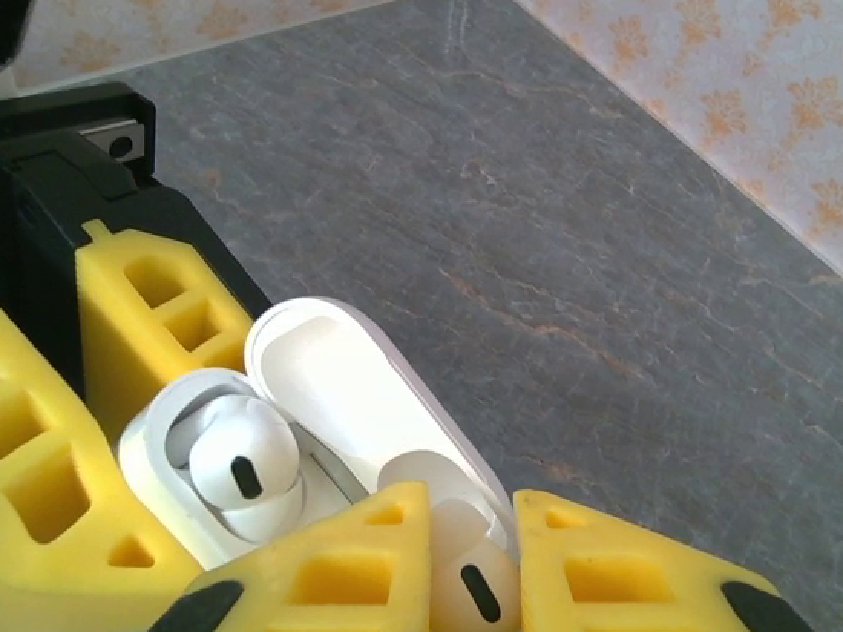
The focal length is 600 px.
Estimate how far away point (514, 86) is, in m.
0.649
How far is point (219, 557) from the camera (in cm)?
9.0
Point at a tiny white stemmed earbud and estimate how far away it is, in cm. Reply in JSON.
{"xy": [236, 442], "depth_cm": 8.5}
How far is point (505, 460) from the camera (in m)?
0.408
